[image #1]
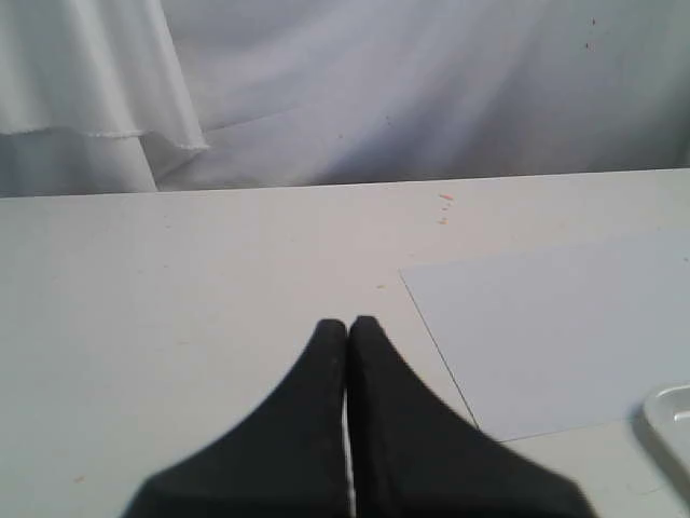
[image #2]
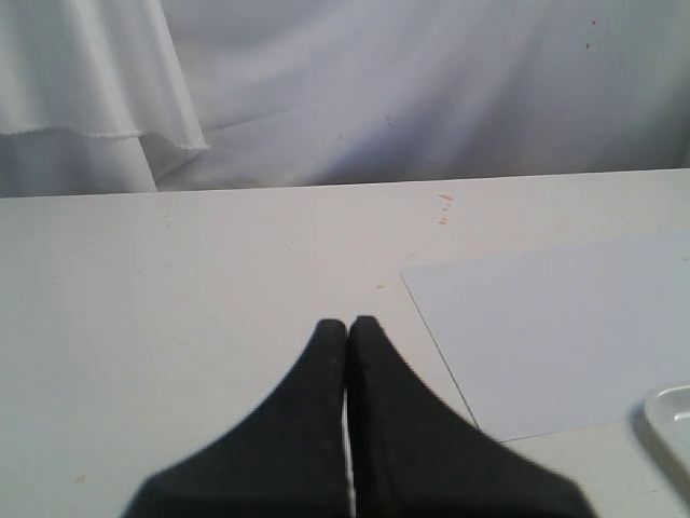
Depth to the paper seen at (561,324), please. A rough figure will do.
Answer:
436 millimetres
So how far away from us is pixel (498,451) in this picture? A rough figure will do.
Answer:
67 millimetres
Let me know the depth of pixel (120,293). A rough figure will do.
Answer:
517 millimetres
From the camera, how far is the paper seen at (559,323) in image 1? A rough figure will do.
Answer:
437 millimetres
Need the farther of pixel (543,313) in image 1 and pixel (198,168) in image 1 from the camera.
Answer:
pixel (198,168) in image 1
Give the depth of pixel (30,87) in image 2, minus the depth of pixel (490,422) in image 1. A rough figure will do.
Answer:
387 millimetres
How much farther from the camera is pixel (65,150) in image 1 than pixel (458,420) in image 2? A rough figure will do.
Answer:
717 millimetres
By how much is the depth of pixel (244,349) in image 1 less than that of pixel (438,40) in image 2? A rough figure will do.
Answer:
325 millimetres
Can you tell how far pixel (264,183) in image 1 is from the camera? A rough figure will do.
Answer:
876 millimetres
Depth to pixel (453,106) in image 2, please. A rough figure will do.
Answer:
803 millimetres
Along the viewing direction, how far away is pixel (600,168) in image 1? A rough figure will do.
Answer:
841 millimetres
